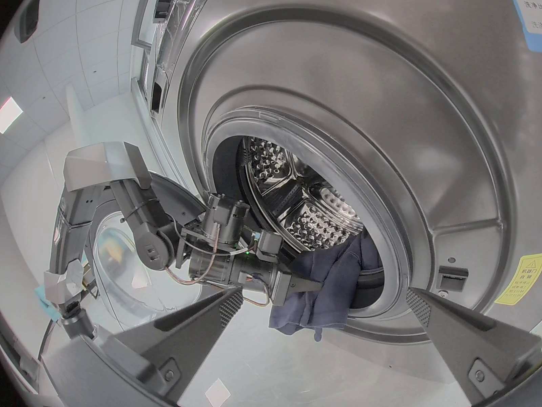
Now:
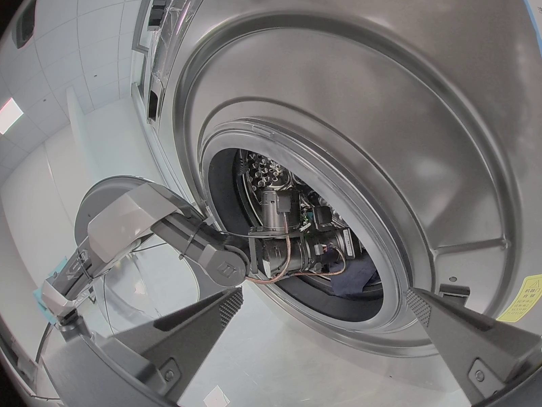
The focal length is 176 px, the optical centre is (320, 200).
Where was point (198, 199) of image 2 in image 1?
[201, 189]
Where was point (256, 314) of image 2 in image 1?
[257, 305]
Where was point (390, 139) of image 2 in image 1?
[392, 125]
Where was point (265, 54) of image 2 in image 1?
[272, 44]
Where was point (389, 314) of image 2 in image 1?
[389, 299]
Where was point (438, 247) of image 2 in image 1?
[437, 227]
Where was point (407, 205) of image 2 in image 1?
[407, 189]
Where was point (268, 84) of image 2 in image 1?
[274, 73]
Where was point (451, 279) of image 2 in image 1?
[450, 260]
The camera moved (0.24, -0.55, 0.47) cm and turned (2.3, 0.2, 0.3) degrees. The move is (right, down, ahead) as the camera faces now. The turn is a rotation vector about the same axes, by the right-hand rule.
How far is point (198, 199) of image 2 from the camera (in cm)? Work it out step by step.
Same point in image 1: (201, 189)
Lens distortion: too large to triangulate
Depth ~ 31.4 cm
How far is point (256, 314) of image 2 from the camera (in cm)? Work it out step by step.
Same point in image 1: (257, 305)
Lens distortion: too large to triangulate
Depth ~ 64.9 cm
